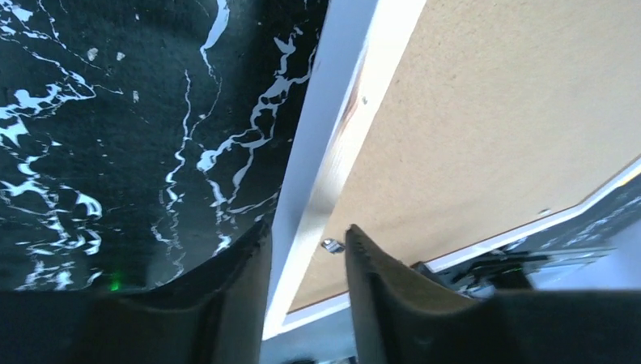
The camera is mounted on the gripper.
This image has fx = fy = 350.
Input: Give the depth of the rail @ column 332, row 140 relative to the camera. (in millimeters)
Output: Roughly 113 mm.
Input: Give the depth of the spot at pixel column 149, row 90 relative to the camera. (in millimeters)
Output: Roughly 184 mm.
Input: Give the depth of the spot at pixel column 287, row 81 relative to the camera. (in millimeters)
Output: Roughly 204 mm.
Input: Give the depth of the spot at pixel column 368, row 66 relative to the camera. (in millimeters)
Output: Roughly 96 mm.
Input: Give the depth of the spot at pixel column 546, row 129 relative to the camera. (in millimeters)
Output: Roughly 216 mm.
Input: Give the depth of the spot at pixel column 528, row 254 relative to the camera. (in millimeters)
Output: Roughly 611 mm.
